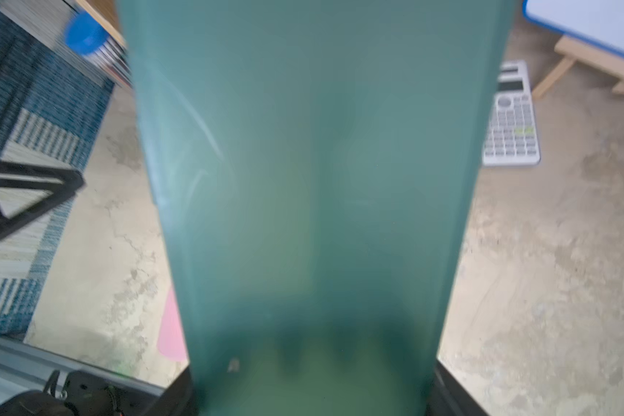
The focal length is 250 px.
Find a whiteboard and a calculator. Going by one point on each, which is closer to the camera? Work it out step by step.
Whiteboard: pixel (601, 17), depth ≈ 30.1 cm
Calculator: pixel (511, 144), depth ≈ 37.9 cm
Comparison: 30.1 < 37.9
Answer: whiteboard
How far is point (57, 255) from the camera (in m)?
0.54
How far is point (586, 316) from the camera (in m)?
0.32
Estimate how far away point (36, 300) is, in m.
0.52
